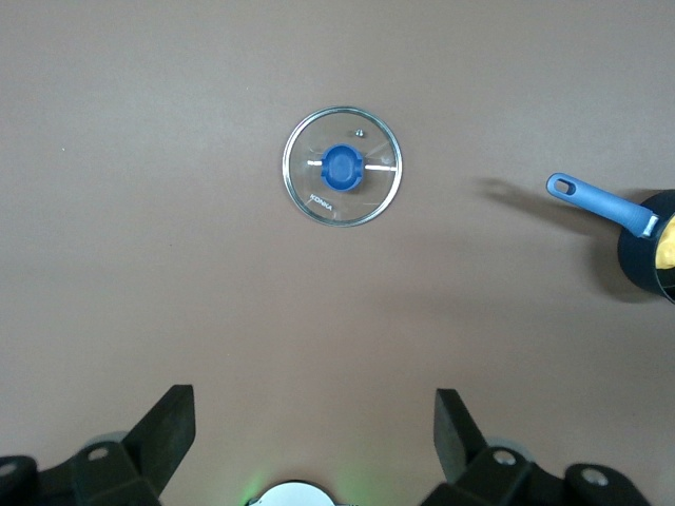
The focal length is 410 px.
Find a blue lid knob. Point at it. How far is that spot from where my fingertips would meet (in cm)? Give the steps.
Where the fingertips would meet: pixel (315, 412), depth ≈ 16.4 cm
Blue lid knob: pixel (341, 160), depth ≈ 54.0 cm
Ahead = object depth - fingertip depth = 54.0 - 16.4 = 37.6 cm
Right of the fingertips ≈ 1.1 cm
Down from the fingertips ≈ -19.0 cm
Straight-line distance = √(ahead² + right² + down²) = √(37.6² + 1.1² + (-19.0)²) = 42.1 cm
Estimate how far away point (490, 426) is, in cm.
67.7
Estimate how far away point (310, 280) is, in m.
0.634
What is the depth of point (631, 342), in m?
0.646
